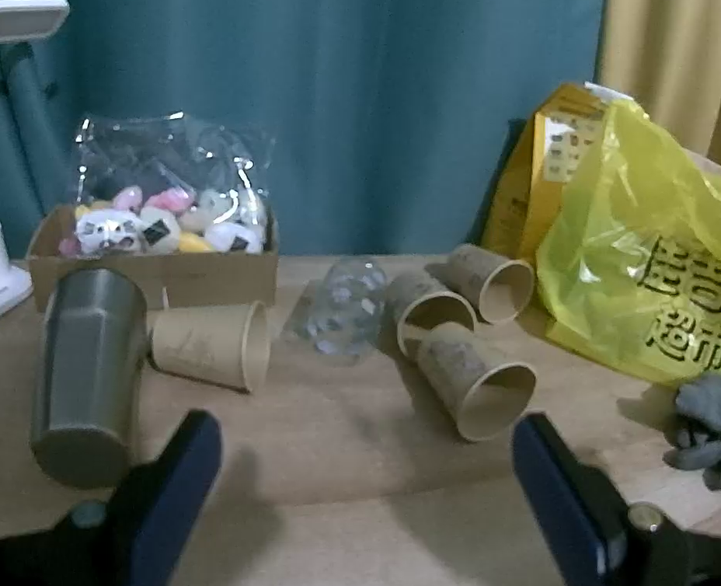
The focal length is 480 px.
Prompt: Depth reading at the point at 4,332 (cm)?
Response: 37.9

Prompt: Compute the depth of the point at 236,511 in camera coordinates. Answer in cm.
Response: 27.4

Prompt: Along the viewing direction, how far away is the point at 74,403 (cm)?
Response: 24.2

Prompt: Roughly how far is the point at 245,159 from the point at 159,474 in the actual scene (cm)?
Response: 43.9

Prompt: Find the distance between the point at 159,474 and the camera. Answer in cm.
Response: 8.7

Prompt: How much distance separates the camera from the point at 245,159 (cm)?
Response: 48.1

